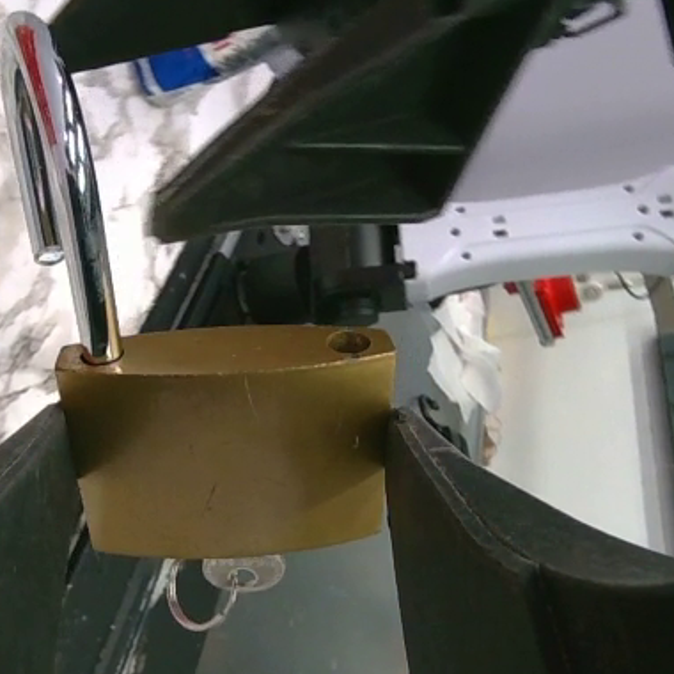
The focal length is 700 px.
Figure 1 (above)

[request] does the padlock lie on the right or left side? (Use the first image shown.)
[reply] left
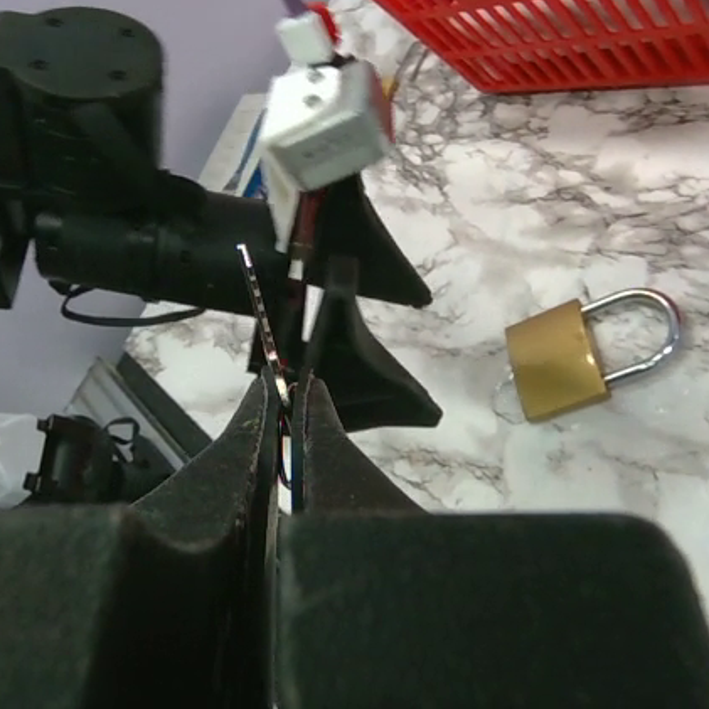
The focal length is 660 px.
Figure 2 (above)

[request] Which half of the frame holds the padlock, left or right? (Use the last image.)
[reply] right
